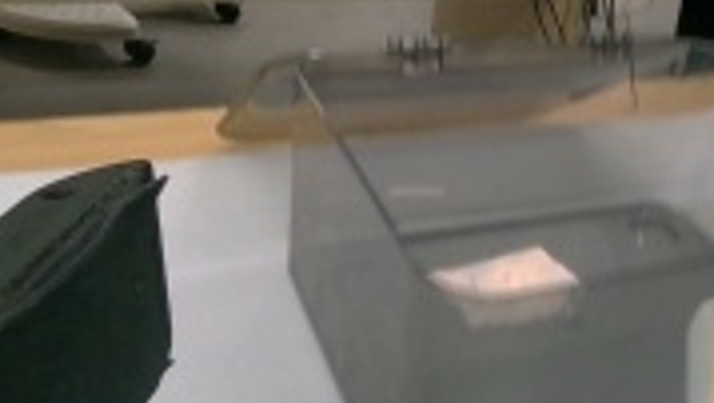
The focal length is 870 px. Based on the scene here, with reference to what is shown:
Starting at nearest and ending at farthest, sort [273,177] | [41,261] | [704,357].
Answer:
[41,261] < [704,357] < [273,177]

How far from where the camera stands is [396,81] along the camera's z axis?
38.7 centimetres

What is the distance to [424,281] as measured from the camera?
0.239 m

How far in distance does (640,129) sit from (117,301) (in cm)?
40.6

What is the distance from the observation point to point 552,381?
0.265 meters

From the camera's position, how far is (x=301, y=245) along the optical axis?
0.371m

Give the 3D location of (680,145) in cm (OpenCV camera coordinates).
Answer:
(17.8, -3.0, 45.7)

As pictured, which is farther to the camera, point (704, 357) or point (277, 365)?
point (277, 365)

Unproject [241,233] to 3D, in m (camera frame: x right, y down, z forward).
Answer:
(-0.053, 0.014, 0.422)

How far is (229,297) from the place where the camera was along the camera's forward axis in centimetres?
38.2

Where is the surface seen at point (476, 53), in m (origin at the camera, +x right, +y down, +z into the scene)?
(0.056, -0.068, 0.393)

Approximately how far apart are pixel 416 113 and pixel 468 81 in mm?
28

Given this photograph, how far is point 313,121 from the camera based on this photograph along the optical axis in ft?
1.072

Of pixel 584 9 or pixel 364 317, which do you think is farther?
pixel 584 9

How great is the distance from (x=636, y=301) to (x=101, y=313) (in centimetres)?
20.7

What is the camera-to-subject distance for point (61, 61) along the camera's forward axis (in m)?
1.965

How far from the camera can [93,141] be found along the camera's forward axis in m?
0.519

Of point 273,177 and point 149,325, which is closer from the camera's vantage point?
point 149,325

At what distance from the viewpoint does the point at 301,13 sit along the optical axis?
226.4 cm

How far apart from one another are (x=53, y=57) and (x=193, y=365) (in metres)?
1.774

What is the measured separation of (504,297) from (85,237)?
0.563 ft

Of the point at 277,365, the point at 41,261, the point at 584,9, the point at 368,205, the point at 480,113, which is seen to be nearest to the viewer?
the point at 41,261

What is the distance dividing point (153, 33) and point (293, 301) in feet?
5.945
